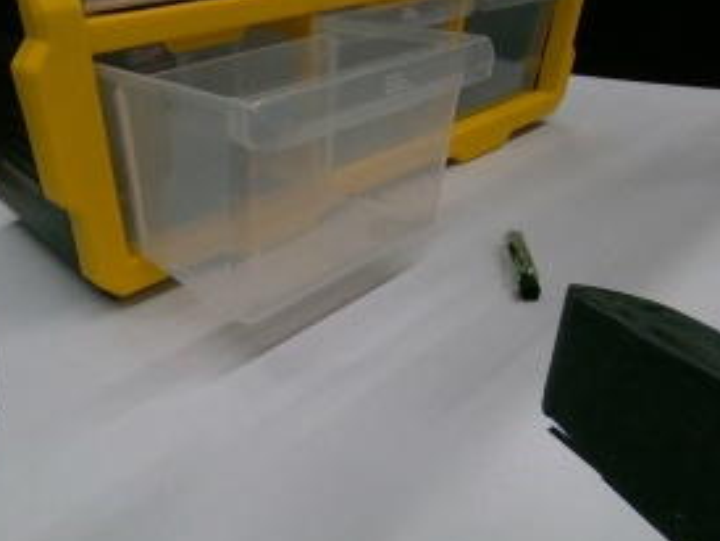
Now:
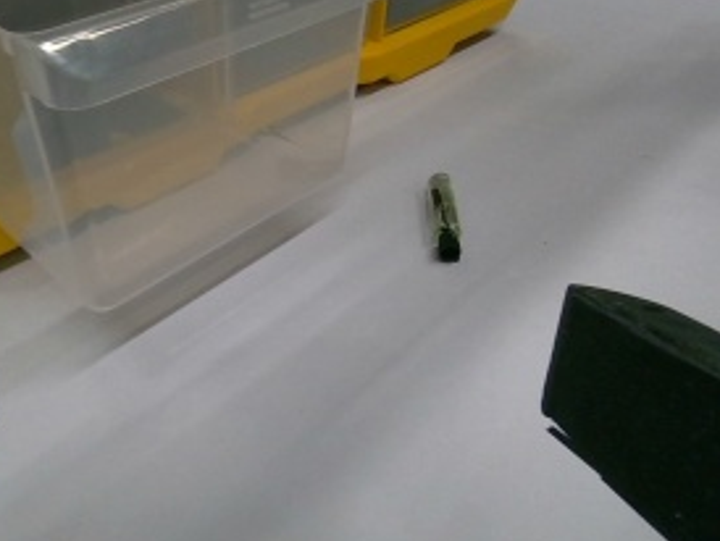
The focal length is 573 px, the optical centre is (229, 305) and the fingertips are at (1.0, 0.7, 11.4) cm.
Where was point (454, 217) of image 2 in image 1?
[531, 264]
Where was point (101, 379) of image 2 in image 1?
[239, 384]
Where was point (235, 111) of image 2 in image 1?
[333, 179]
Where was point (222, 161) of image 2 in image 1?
[320, 221]
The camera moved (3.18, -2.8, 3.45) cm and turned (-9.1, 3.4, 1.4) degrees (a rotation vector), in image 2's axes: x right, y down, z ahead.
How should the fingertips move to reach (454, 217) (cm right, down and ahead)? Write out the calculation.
In image 1: (531, 264)
Lens distortion: small
Without the rotation = (531, 264) rotated by (9.1, -3.4, -1.4) degrees = (493, 166)
Disparity in y = 166 − 217 = -51 px
Pixels from centre = 166 − 305 = -139 px
Depth = (focal length × move down − pixels from centre × move ahead) ÷ disparity = (573 × (-2.8) − (-139) × 3.45) ÷ (-51) = (-1604.4 − (-479.55)) ÷ (-51) = -1124.85 ÷ (-51) = 22.1 cm
Right of the camera = (x − centre x) × depth ÷ focal length = (454 − 229) × 22.1 ÷ 573 = 8.7 cm
Down from the camera = (y − centre y) × depth ÷ focal length = (217 − 305) × 22.1 ÷ 573 = -3.4 cm
Offset = (right, down, depth) − fingertips = (8.7, -3.4, 22.1) − (1.0, 0.7, 11.4) = (7.7, -4.1, 10.7) cm
Would the fingertips close on that exact spot? no
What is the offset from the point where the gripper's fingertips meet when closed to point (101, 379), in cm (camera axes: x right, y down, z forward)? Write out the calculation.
In image 1: (239, 384)
Lens distortion: small
Without the rotation = (239, 384) rotated by (9.1, -3.4, -1.4) degrees = (206, 293)
Disparity in x = 206 − 101 = 105 px
Pixels from centre = 206 − 229 = -23 px
Depth = (focal length × move right − pixels from centre × move ahead) ÷ disparity = (573 × 3.18 − (-23) × 3.45) ÷ 105 = (1822.14 − (-79.35)) ÷ 105 = 1901.49 ÷ 105 = 18.1 cm
Right of the camera = (x − centre x) × depth ÷ focal length = (101 − 229) × 18.1 ÷ 573 = -4.0 cm
Down from the camera = (y − centre y) × depth ÷ focal length = (379 − 305) × 18.1 ÷ 573 = 2.3 cm
Offset = (right, down, depth) − fingertips = (-4.0, 2.3, 18.1) − (1.0, 0.7, 11.4) = (-5.0, 1.6, 6.7) cm
Would the fingertips close on that exact spot? no
